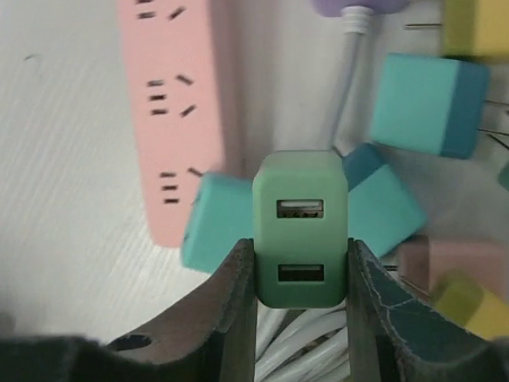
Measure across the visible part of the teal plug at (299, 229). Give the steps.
True size ~ 2.5 cm
Endpoints: (254, 229), (347, 229)
Apparent size = 347 - 254 = 93 px
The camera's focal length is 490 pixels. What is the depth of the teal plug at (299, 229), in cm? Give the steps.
Distance from the camera = focal length * true size / apparent size = 490 * 2.5 / 93 = 13.2 cm
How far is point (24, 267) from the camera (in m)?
0.286
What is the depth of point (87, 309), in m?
0.279
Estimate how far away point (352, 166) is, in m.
0.221
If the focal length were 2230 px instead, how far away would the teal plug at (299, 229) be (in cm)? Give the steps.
Distance from the camera = focal length * true size / apparent size = 2230 * 2.5 / 93 = 59.9 cm
